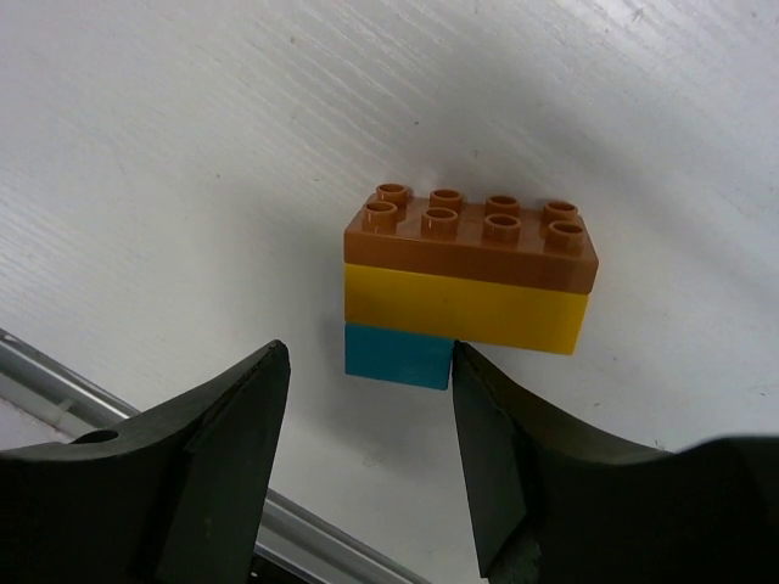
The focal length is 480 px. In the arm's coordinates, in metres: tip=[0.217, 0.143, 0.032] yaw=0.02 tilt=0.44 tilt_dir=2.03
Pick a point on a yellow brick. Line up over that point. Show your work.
Yellow brick: pixel (460, 309)
Going straight down, the gripper lands at: (369, 352)
Offset right in the image ≈ 0.027 m
Offset up in the image ≈ 0.023 m
Image right, in the arm's axes = (cos(yaw), sin(yaw)) = (cos(0.02), sin(0.02)) = (1.000, 0.020)
Image up, in the arm's axes = (-sin(yaw), cos(yaw)) = (-0.020, 1.000)
Move = offset right × image right + offset up × image up = 0.027 × (1.000, 0.020) + 0.023 × (-0.020, 1.000) = (0.027, 0.024) m
Target = tip + move = (0.217, 0.143) + (0.027, 0.024) = (0.244, 0.167) m
Length of the move = √(0.027² + 0.024²) = 0.036 m
Lined up already (within 0.02 m)? 0.036 ≥ 0.02, so no
